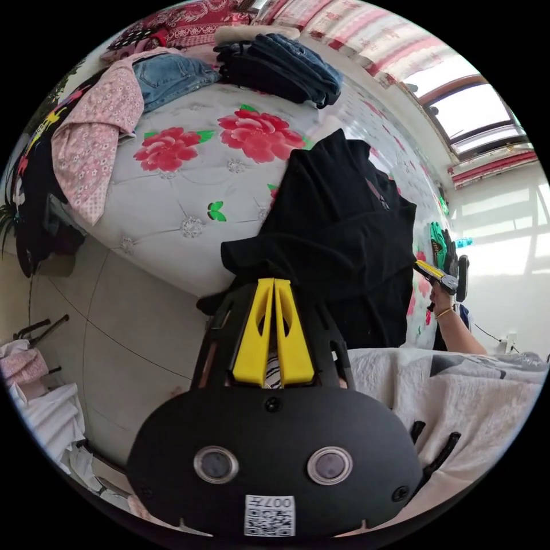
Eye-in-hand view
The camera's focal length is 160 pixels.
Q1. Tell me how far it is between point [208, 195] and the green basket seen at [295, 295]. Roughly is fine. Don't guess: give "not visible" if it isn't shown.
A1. not visible

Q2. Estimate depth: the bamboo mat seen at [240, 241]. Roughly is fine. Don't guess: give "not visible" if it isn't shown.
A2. not visible

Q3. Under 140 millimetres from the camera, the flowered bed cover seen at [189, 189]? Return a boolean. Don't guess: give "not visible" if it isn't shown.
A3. false

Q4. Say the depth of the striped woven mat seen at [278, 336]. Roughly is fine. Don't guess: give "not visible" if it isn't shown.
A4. not visible

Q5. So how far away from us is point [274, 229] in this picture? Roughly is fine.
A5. ~251 millimetres

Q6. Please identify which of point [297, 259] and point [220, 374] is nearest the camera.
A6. point [220, 374]

